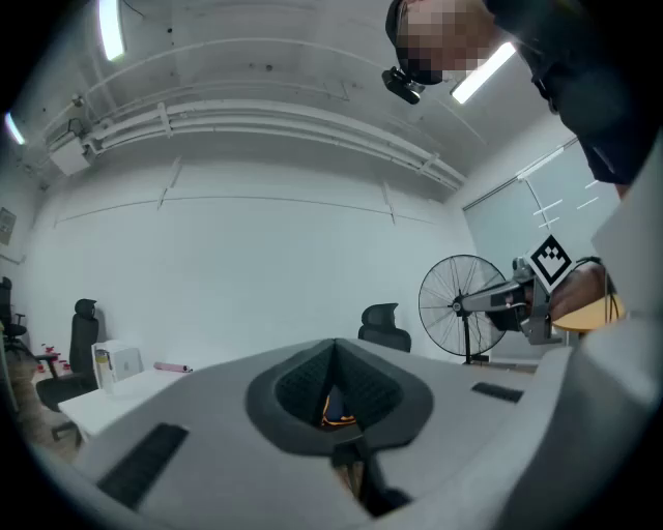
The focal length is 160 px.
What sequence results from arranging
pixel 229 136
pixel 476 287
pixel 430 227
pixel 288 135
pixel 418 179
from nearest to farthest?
pixel 476 287 → pixel 288 135 → pixel 229 136 → pixel 430 227 → pixel 418 179

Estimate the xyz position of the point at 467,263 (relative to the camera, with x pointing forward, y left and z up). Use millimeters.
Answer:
(1037, -1115, -5)

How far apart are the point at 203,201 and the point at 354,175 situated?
1.698 meters

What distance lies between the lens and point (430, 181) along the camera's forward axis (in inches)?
100.67

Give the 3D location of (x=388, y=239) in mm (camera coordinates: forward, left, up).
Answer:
(1680, -650, 261)

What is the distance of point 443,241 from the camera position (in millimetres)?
2105

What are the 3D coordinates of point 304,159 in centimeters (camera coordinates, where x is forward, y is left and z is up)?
(162.1, 31.3, 120.6)

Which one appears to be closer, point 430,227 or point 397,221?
point 397,221

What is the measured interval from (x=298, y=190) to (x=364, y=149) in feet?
2.875

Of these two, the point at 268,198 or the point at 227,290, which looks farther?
the point at 268,198

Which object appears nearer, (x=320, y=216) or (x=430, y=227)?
(x=320, y=216)

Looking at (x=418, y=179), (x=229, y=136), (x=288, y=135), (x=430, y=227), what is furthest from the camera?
(x=418, y=179)

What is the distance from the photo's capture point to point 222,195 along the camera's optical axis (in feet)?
3.915

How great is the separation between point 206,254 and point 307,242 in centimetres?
82.9

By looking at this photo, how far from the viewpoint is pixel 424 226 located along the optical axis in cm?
201.5

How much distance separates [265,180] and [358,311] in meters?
1.529

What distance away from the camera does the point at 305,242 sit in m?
1.334

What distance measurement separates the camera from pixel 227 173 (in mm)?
1266

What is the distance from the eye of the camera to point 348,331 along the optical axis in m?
1.239

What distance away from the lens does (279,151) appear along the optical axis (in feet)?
5.070

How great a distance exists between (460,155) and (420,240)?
2.043m

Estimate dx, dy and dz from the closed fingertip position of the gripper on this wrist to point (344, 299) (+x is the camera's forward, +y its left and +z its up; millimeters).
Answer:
(1199, -108, -261)

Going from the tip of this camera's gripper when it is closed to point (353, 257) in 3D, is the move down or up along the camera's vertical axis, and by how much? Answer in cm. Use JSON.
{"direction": "up", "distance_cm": 10.7}

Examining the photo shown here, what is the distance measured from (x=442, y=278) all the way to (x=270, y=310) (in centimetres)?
143.0

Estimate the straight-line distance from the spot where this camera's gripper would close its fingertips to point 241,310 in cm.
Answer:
116.3

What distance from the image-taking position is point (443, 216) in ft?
7.687

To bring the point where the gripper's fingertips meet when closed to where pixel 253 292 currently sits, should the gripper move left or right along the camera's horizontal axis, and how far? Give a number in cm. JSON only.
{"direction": "left", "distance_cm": 58.6}
